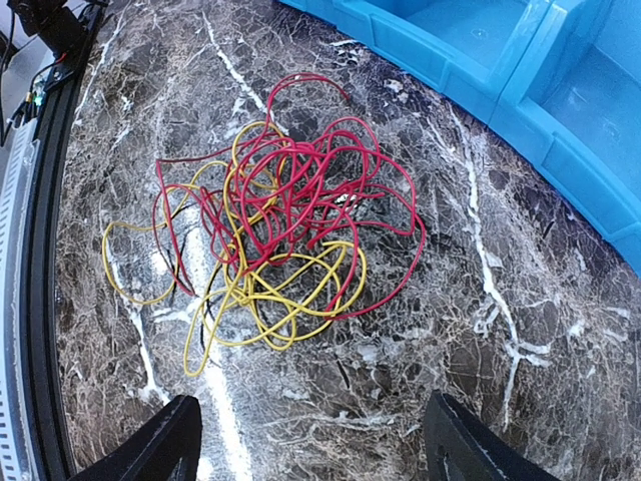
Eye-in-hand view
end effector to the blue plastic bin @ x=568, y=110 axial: 18 cm
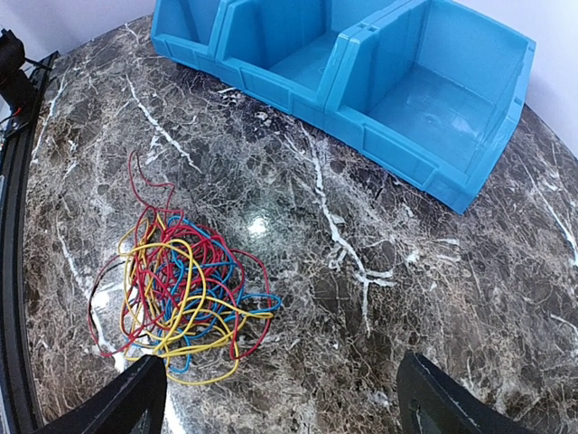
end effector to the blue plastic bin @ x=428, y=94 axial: 32 cm
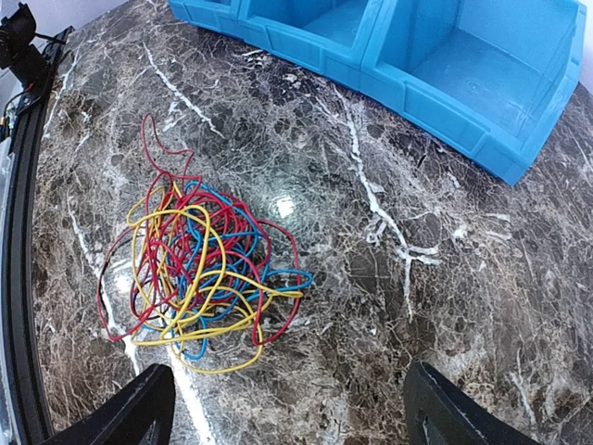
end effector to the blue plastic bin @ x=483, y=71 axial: 27 cm
